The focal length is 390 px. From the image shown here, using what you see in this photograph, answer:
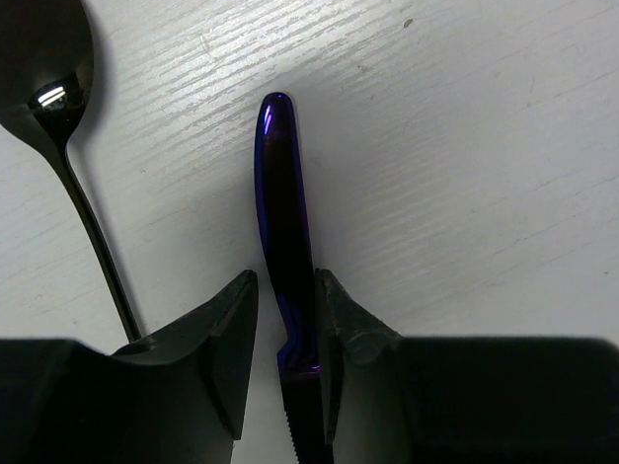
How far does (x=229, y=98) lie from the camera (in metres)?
0.126

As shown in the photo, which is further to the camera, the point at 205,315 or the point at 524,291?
the point at 524,291

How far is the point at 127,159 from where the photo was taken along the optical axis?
0.431 feet

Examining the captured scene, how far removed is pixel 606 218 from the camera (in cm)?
14.8

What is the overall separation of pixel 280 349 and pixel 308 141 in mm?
81

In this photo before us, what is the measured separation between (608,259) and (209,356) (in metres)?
0.159

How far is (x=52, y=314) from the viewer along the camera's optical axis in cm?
15.1

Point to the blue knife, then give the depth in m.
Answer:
(279, 181), 0.132 m

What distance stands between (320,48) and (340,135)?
0.092 ft

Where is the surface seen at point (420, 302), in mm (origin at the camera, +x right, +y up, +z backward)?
(44, -28, -157)

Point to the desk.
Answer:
(485, 141)

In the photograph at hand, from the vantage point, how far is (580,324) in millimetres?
164

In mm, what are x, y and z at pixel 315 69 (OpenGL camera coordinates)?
(2, 52, -124)

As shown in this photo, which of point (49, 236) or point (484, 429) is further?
point (49, 236)

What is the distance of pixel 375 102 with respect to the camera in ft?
0.423

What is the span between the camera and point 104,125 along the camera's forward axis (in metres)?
0.127

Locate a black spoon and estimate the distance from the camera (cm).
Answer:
[50, 82], 11.3 cm

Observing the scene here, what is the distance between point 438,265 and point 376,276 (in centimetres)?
2.4

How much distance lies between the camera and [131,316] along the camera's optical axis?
0.151 meters

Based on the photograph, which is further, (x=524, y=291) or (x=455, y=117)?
(x=524, y=291)
